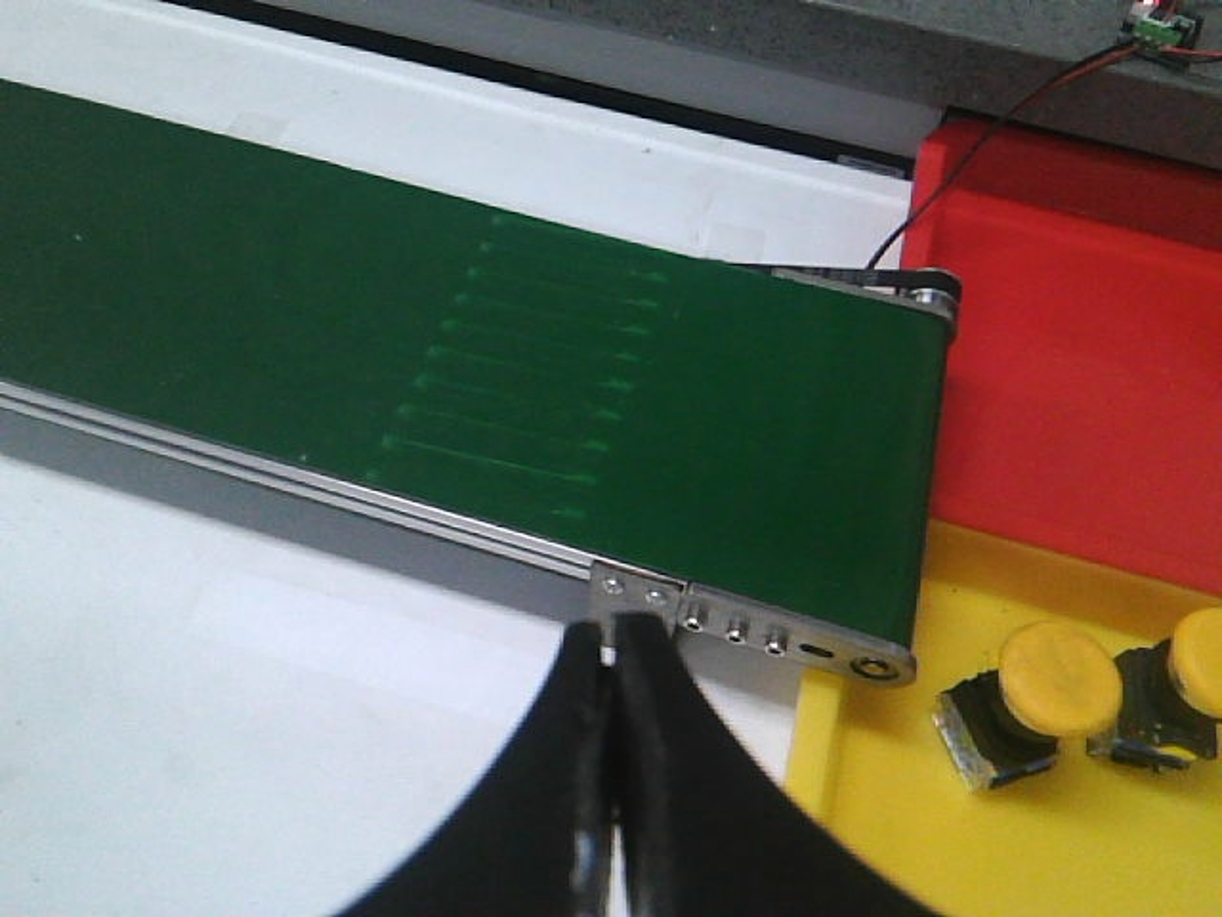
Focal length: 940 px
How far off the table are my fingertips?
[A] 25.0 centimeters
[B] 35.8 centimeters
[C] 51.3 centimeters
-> [A]
